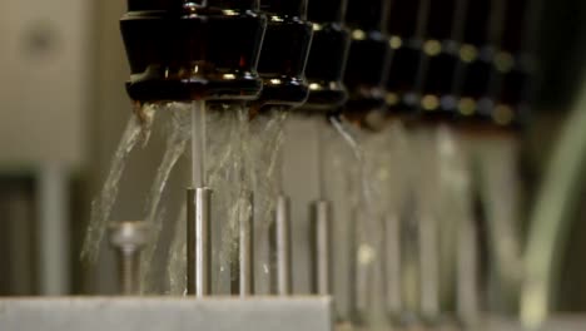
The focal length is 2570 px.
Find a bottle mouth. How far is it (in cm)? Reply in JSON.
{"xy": [193, 54], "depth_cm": 50.9}
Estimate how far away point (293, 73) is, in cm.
53.2
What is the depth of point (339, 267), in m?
0.76
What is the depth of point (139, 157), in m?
0.54
